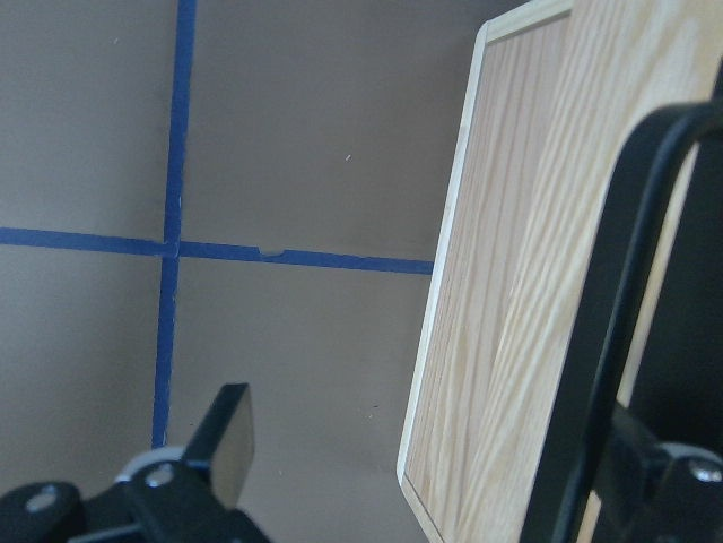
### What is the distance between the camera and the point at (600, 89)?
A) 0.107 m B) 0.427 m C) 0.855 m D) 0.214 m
D) 0.214 m

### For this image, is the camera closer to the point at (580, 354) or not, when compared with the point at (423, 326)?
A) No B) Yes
B) Yes

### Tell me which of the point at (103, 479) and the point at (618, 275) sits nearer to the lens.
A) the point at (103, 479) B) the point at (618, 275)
B) the point at (618, 275)

